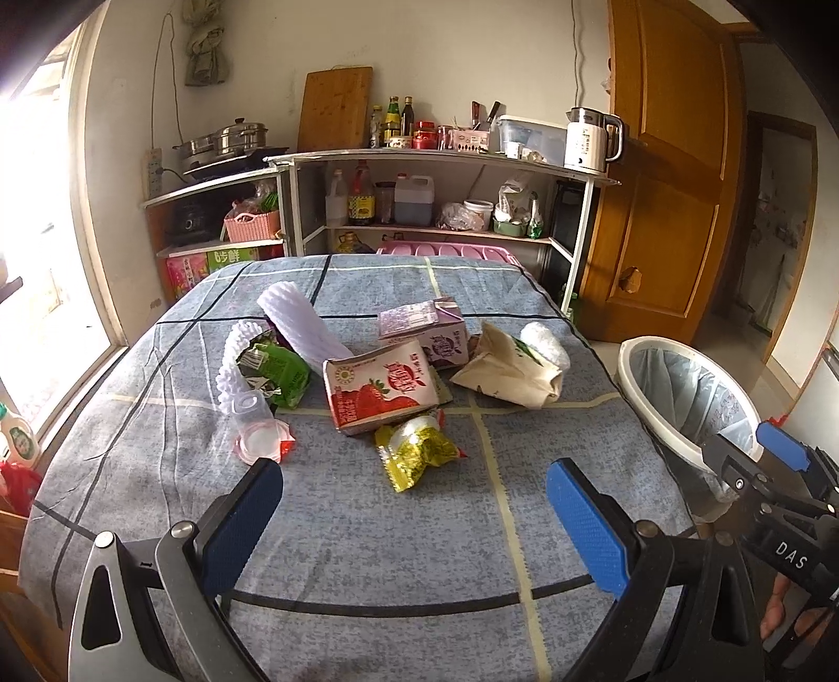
### If this image were shown on a transparent display and viewed from its back, is the yellow-green wrapper to the right or left of the white wad?
right

### Which direction, right or left, would a camera pan that heads toward the green packet at pixel x=276, y=370?
left

### After rotating the image a quarter turn to the left, would the white wad sit above or below the yellow-green wrapper?
above

### Compared with the yellow-green wrapper, does the white wad have more room between it and the photo's bottom edge?
yes

